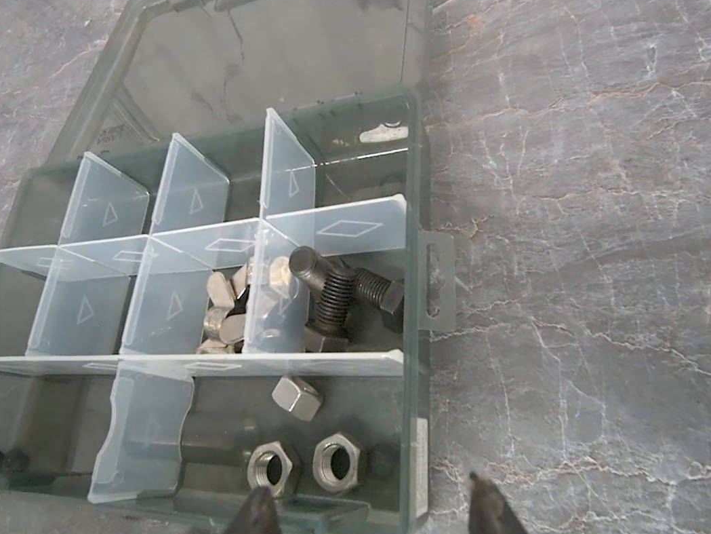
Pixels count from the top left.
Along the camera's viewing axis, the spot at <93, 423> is 30.2 centimeters out.
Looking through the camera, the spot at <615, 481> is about 18.7 centimeters away.
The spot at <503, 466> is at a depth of 20.4 centimeters.
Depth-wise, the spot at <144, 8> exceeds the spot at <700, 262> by 23.8 centimeters.
